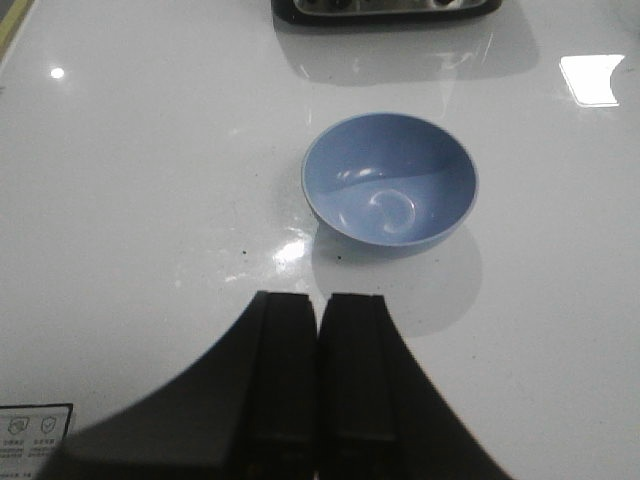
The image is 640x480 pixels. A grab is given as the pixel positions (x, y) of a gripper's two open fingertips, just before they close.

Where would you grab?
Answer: [[405, 194], [498, 215]]

